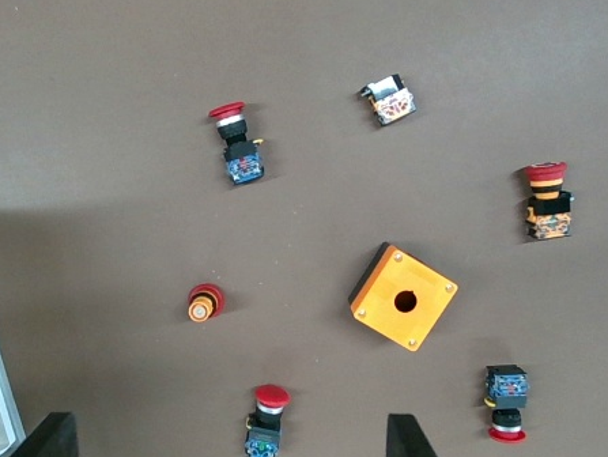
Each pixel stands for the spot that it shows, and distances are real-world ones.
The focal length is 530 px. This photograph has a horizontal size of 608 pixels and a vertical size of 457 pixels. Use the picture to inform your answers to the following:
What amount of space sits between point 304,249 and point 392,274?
0.104 meters

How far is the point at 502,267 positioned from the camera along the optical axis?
568mm

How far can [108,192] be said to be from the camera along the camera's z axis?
0.549 m

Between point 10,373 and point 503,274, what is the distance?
1.827 feet

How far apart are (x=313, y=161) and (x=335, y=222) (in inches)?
2.66

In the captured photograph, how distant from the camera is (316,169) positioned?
0.551 m

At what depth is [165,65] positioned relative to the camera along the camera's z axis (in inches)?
21.09

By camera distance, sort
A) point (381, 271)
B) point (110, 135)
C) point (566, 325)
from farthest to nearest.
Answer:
point (566, 325), point (110, 135), point (381, 271)

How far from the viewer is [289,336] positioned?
0.572 meters

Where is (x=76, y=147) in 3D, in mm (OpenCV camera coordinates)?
(-238, -85, 543)

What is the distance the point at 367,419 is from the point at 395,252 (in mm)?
209

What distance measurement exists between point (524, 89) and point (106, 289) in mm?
483

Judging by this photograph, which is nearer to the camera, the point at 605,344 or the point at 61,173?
the point at 61,173

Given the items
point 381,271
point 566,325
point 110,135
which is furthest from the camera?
point 566,325

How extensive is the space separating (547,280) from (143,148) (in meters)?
0.449

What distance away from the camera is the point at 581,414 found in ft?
1.935

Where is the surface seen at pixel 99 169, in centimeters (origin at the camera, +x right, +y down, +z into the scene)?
(-21.5, -6.2, 54.6)

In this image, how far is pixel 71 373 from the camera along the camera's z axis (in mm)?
572

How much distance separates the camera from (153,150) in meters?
0.545

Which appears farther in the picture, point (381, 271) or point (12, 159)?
point (12, 159)

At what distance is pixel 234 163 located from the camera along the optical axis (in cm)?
52.0

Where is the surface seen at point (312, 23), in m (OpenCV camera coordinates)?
(0.007, -0.204, 0.535)

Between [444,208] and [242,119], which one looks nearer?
[242,119]
